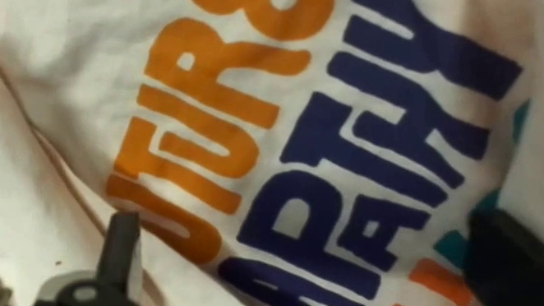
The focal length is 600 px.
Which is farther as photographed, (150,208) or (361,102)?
(150,208)

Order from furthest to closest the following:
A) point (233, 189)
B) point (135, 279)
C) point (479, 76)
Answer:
point (233, 189), point (479, 76), point (135, 279)

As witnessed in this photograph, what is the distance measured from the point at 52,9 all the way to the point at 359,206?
0.348 ft

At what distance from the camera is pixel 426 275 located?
0.644 ft

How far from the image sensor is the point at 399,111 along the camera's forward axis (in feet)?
0.557

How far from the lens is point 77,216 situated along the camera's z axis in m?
0.177

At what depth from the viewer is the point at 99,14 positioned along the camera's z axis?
0.163 metres

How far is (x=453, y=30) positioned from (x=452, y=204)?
0.168ft

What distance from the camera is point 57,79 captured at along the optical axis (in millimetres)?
176

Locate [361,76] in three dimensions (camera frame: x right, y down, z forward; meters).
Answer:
(0.024, -0.020, 0.166)

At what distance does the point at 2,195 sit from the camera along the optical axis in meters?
0.173

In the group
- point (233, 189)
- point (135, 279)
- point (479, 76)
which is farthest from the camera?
point (233, 189)

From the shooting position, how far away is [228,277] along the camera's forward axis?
202 mm

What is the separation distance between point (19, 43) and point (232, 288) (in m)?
0.104

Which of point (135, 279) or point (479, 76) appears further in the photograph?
point (479, 76)

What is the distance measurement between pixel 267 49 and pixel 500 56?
5.9 centimetres

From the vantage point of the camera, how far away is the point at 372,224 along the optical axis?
0.188 metres

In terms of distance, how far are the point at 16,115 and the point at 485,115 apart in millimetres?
131

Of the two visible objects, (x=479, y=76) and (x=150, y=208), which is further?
(x=150, y=208)

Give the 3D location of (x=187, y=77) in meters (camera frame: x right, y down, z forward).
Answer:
(-0.024, -0.021, 0.169)

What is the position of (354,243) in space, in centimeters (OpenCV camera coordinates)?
(2.5, 2.8, 19.2)

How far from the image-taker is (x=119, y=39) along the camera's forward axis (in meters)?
0.168

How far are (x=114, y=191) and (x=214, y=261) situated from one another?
1.59 inches
